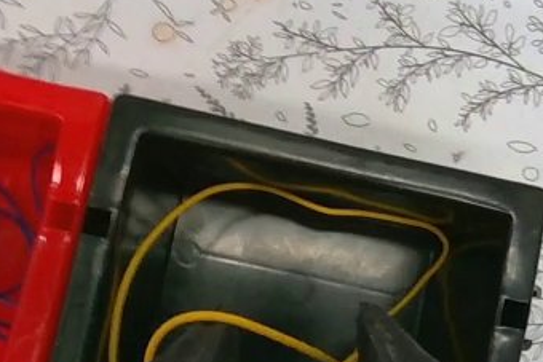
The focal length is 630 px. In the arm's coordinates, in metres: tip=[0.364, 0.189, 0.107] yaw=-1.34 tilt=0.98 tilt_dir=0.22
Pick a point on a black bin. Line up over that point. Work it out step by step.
Black bin: pixel (254, 255)
Where the gripper would land: (294, 315)
Error right in the picture ≈ -0.015 m
Error up in the picture ≈ 0.023 m
Picture right, in the arm's axes = (cos(yaw), sin(yaw)) = (cos(-1.34), sin(-1.34)) = (0.229, -0.973)
Picture up, in the arm's axes = (-sin(yaw), cos(yaw)) = (0.973, 0.229)
Move = error right × picture right + error up × picture up = -0.015 × (0.229, -0.973) + 0.023 × (0.973, 0.229) = (0.019, 0.020) m
Goal = tip + move = (0.364, 0.189) + (0.019, 0.020) = (0.383, 0.209) m
Length of the move = √(0.019² + 0.020²) = 0.028 m
Lined up already (within 0.02 m)? 0.028 ≥ 0.02, so no
